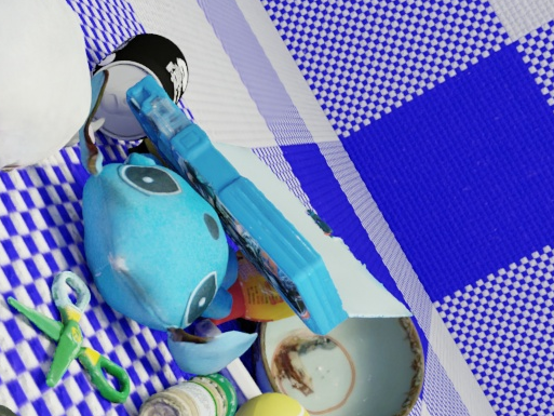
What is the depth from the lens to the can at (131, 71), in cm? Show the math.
Edge pixels: (140, 33), (140, 139)
Real size across the view ≈ 9.9 cm
Size in the image = 139 - 33 = 106 px
Focal length ≈ 990 px
Distance = focal length × real size / size in the image = 990 × 9.9 / 106 = 92.5 cm
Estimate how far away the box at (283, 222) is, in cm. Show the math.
Edge pixels: (139, 79), (367, 317)
Real size across the view ≈ 26.5 cm
Size in the image = √((367 - 139)² + (317 - 79)²) = 330 px
Distance = focal length × real size / size in the image = 990 × 26.5 / 330 = 79.5 cm
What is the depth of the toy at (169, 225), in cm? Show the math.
Edge pixels: (81, 128), (252, 344)
Real size across the view ≈ 20.3 cm
Size in the image = √((252 - 81)² + (344 - 128)²) = 275 px
Distance = focal length × real size / size in the image = 990 × 20.3 / 275 = 73.1 cm
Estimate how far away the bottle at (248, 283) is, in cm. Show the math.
Edge pixels: (204, 312), (297, 311)
Real size across the view ≈ 8.1 cm
Size in the image = √((297 - 204)² + (312 - 311)²) = 93 px
Distance = focal length × real size / size in the image = 990 × 8.1 / 93 = 86.2 cm
